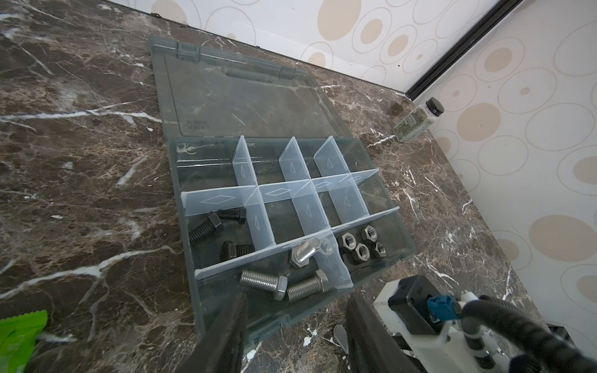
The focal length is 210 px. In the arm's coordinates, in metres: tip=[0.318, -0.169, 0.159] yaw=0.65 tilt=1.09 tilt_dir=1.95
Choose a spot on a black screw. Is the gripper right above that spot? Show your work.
Black screw: at (210, 227)
Spot straight below the gripper: (225, 319)
Offset right in the picture ≈ -0.033 m
Offset up in the picture ≈ 0.078 m
Picture right, in the arm's axes = (cos(yaw), sin(yaw)) = (cos(0.65), sin(0.65)) = (0.796, 0.605)
Picture up, in the arm's axes = (-sin(yaw), cos(yaw)) = (-0.605, 0.796)
Move = offset right · picture right + offset up · picture up = -0.033 · (0.796, 0.605) + 0.078 · (-0.605, 0.796) = (-0.073, 0.042) m
New position = tip + move = (0.318, -0.169) + (-0.073, 0.042) = (0.245, -0.127) m
Length of the move = √((-0.073)² + 0.042²) = 0.084 m
Lined up (within 0.02 m)? 0.084 ≥ 0.02, so no
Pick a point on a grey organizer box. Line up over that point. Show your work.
Grey organizer box: at (305, 184)
Spot straight below the gripper: (225, 319)
Offset right in the picture ≈ 0.068 m
Offset up in the picture ≈ 0.138 m
Picture right, in the arm's axes = (cos(yaw), sin(yaw)) = (cos(0.65), sin(0.65)) = (0.796, 0.605)
Picture up, in the arm's axes = (-sin(yaw), cos(yaw)) = (-0.605, 0.796)
Move = offset right · picture right + offset up · picture up = 0.068 · (0.796, 0.605) + 0.138 · (-0.605, 0.796) = (-0.029, 0.151) m
New position = tip + move = (0.318, -0.169) + (-0.029, 0.151) = (0.289, -0.018) m
Length of the move = √((-0.029)² + 0.151²) = 0.154 m
Lined up before moving (within 0.02 m)? 0.154 ≥ 0.02, so no
